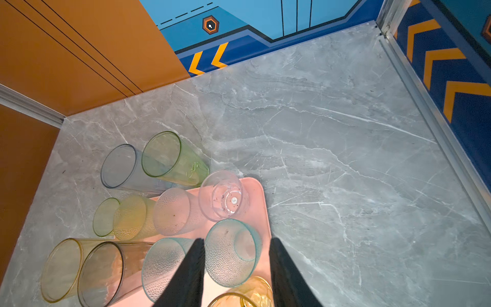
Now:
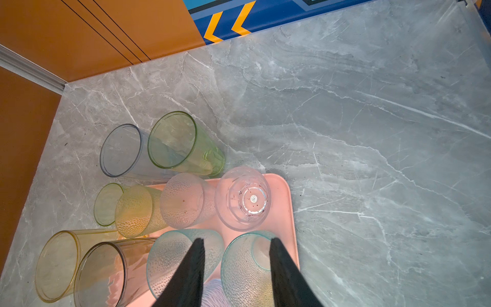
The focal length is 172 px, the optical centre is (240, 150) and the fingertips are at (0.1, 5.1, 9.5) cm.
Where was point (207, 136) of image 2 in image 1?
[193, 151]
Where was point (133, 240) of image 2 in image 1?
[130, 241]
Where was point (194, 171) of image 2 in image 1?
[180, 179]
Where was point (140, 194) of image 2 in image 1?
[136, 204]
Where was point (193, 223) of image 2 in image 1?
[182, 231]
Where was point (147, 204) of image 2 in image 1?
[141, 214]
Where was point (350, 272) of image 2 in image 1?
[316, 252]
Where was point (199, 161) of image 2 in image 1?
[186, 171]
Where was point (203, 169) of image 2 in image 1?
[189, 178]
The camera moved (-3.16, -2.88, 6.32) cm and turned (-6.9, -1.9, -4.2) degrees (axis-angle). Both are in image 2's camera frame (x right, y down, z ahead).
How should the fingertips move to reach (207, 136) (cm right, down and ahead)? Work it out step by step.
Match in image 1: (193, 151)
Lens distortion: small, but non-square pixels can throw off triangulation
Estimated depth ≈ 28.0 cm
Right of the camera ≈ -5.3 cm
Down from the camera ≈ -2.1 cm
Offset = (right, down, depth) - fingertips = (-5.3, -2.1, 28.0) - (0.1, 5.1, 9.5) = (-5.4, -7.2, 18.5) cm
Would closing now pinch that exact spot? no
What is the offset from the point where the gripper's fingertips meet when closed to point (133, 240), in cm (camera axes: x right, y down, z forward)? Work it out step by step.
Match in image 1: (130, 241)
Lens distortion: small
Corrected for the turn = (130, 241) rotated by (6.9, 1.9, 4.2) degrees = (138, 207)
Parallax in y = 207 - 240 = -33 px
Pixels from centre = 207 - 150 = 57 px
Depth = (focal length * move down - pixels from centre * move ahead) / parallax = (172 * (-2.88) - 57 * 6.32) / (-33) = (-495.36 - 360.24) / (-33) = -855.6 / (-33) = 25.9 cm
Right of the camera ≈ -16.1 cm
Down from the camera ≈ 12.7 cm
Offset = (right, down, depth) - fingertips = (-16.1, 12.7, 25.9) - (0.1, 5.1, 9.5) = (-16.2, 7.6, 16.4) cm
Would closing now pinch that exact spot? no
